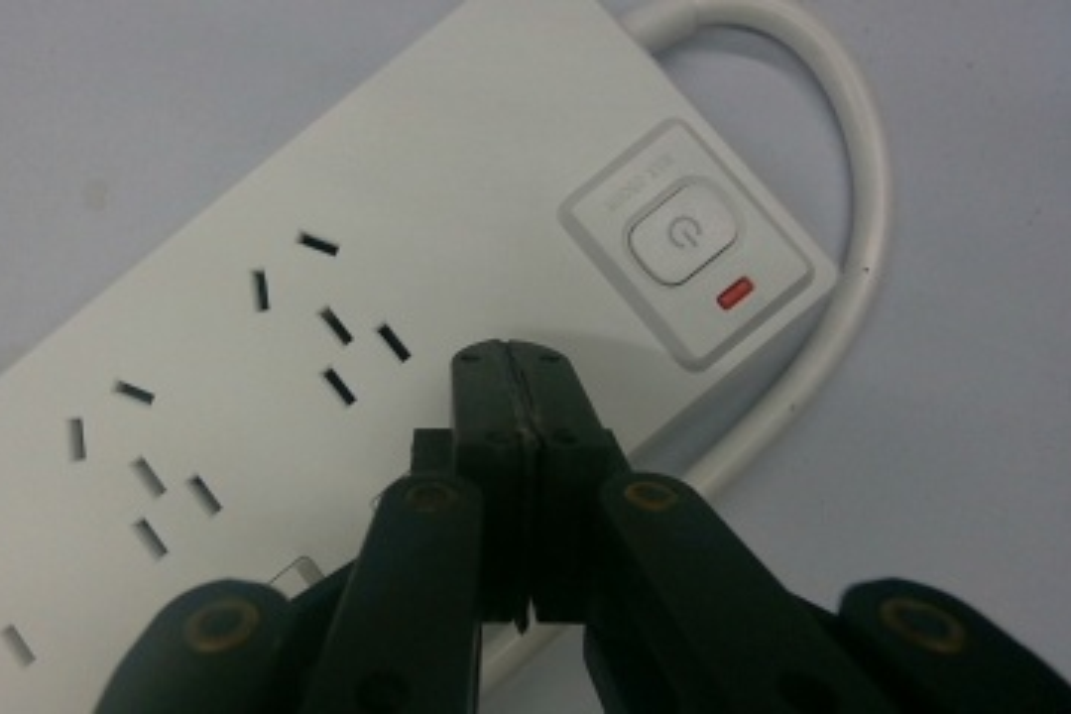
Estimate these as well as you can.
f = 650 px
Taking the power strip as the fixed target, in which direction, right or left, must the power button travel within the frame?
left
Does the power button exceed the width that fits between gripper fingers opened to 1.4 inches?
no
